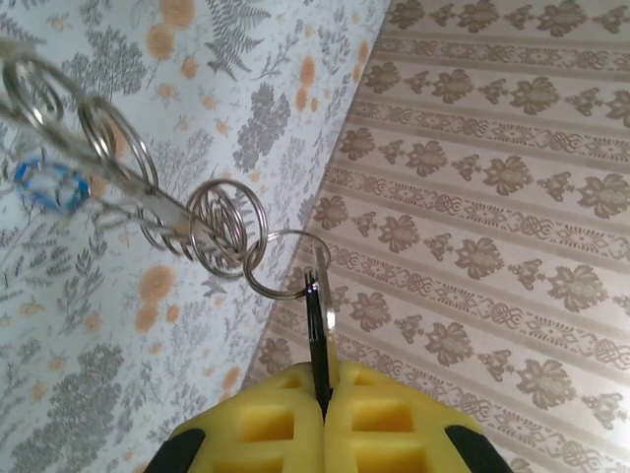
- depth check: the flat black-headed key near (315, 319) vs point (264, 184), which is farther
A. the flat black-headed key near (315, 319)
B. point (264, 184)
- B.
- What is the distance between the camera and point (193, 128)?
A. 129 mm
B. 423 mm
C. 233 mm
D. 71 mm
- B.
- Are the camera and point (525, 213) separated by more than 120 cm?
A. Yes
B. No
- B.
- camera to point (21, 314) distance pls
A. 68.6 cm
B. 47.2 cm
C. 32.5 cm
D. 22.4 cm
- C.
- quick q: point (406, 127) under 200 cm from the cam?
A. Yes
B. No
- A.
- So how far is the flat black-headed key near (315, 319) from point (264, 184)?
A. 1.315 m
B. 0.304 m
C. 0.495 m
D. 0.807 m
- C.
